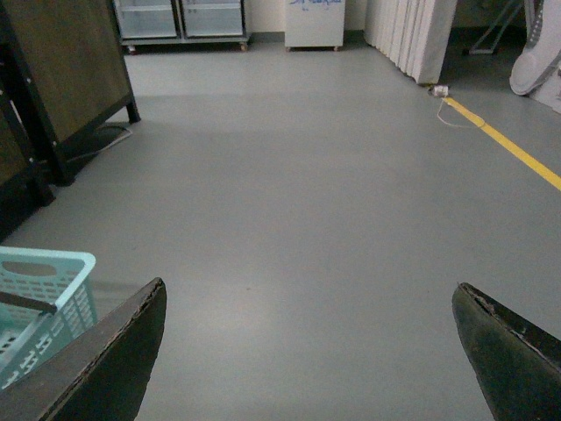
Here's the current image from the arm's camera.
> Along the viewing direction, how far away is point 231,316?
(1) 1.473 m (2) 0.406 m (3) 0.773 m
3
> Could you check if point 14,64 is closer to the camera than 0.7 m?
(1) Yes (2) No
2
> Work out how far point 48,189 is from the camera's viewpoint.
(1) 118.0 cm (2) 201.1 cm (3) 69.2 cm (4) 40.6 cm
1
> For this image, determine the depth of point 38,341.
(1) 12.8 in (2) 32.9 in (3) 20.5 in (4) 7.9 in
3
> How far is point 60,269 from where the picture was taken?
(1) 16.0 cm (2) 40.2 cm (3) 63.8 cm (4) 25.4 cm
3
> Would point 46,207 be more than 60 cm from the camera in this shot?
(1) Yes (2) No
1
